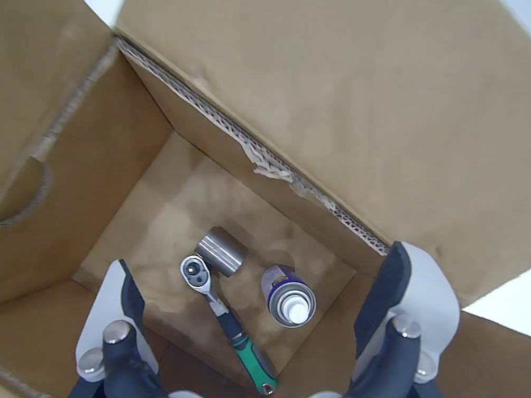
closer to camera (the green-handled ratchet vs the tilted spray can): the tilted spray can
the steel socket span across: 5.2 centimeters
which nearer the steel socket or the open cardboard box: the open cardboard box
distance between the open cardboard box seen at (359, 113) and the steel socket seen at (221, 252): 19.5 centimeters
